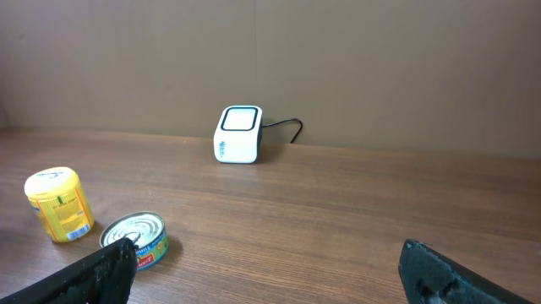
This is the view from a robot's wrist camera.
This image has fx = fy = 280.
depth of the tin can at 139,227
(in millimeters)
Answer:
340
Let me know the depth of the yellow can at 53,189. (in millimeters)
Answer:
336
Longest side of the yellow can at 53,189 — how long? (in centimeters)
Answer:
10.0
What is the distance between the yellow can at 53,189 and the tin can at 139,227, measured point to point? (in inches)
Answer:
4.6
